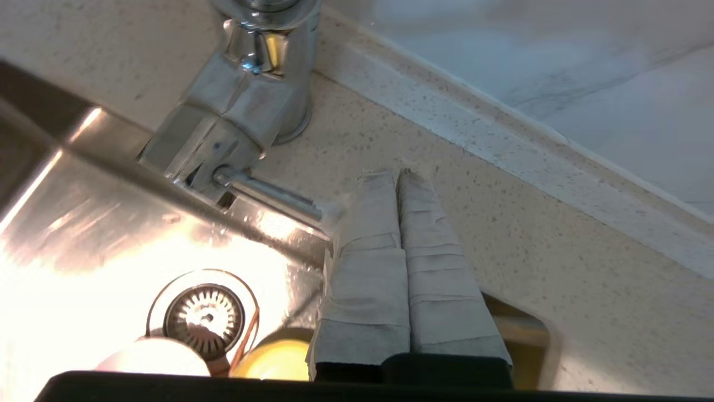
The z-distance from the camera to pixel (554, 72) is 19.6 centimeters.
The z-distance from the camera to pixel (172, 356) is 38.4 centimeters.
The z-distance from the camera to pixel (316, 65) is 25.1 centimeters.
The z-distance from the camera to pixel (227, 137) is 16.3 centimeters.
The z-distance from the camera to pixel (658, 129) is 20.0 centimeters.
